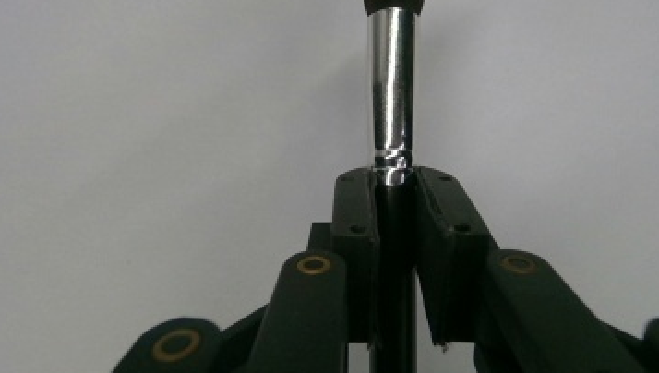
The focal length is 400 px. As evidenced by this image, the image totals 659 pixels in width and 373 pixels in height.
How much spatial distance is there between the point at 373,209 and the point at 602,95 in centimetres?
11.6

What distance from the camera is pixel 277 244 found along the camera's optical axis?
0.14 metres

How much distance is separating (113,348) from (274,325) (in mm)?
110

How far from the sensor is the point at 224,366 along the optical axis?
0.06 m

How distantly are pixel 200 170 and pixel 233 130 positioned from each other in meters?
0.02

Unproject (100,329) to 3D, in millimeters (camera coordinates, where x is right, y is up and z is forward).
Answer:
(-78, -49, 140)

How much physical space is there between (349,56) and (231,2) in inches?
2.15

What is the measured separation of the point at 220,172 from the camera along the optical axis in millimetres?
149

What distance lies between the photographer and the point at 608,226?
0.13 meters

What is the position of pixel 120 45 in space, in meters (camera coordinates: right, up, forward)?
(-0.084, 0.057, 0.164)

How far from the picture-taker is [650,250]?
0.13 metres

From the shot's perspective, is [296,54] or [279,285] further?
[296,54]

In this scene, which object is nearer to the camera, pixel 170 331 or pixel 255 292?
pixel 170 331

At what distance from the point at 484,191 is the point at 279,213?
2.87 inches

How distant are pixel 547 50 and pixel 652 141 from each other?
0.05 m

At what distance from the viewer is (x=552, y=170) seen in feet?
0.45

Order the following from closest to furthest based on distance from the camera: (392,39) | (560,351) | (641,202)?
(560,351), (392,39), (641,202)

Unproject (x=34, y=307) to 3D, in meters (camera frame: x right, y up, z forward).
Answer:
(-0.102, -0.042, 0.144)

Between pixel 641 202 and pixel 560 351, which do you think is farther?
pixel 641 202

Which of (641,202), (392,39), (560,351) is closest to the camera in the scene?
(560,351)

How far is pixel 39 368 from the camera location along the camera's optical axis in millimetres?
139

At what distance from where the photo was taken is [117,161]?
0.15 meters

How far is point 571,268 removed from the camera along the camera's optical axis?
130 mm
